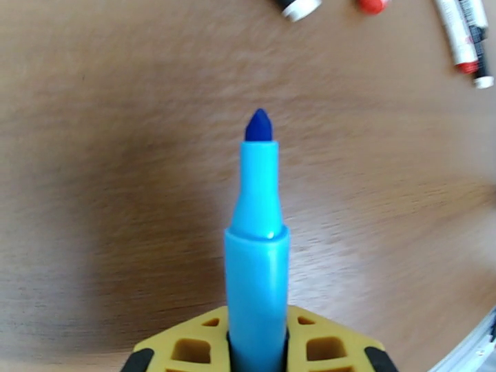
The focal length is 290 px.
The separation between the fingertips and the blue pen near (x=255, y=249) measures 49 millimeters.
